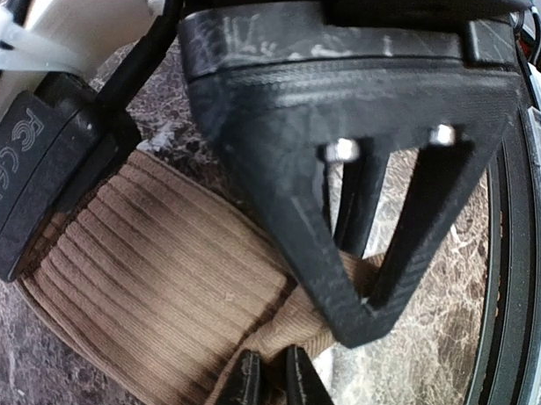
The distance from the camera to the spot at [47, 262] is 10.0cm.
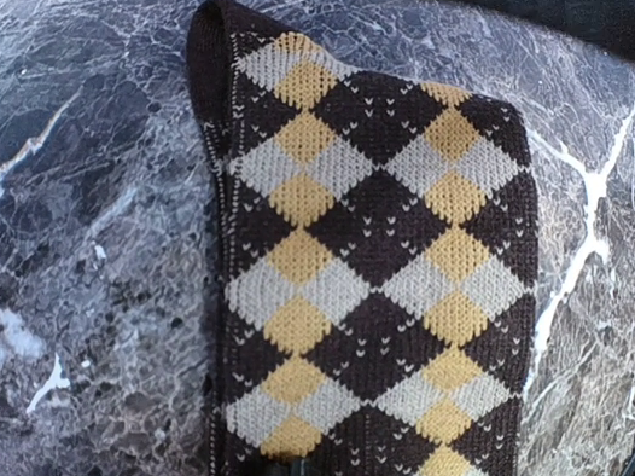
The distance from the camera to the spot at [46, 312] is 8.7cm.
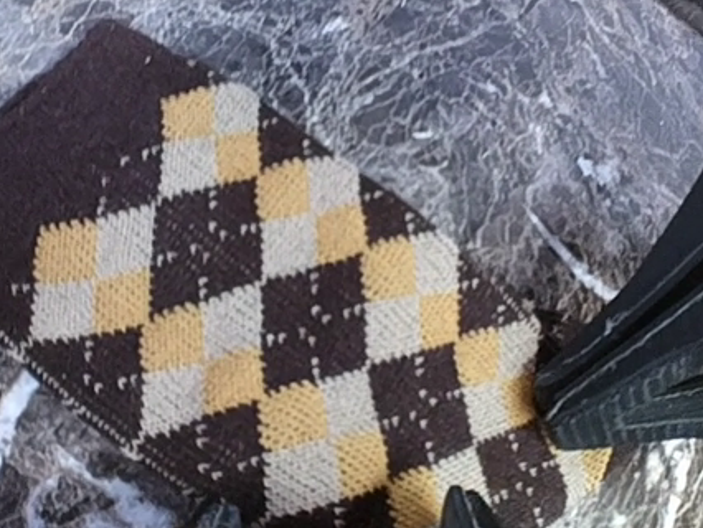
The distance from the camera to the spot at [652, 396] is 10.8cm.
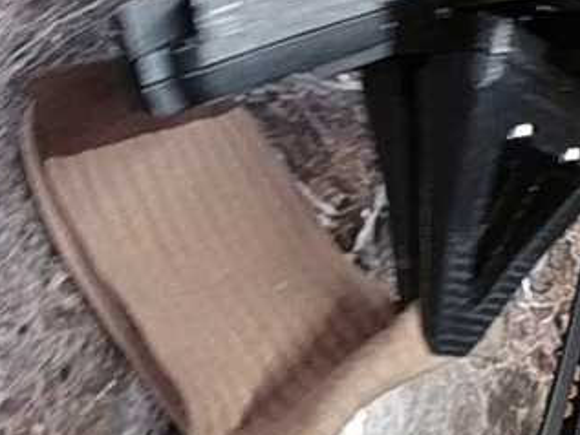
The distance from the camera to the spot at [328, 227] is 22.1cm.
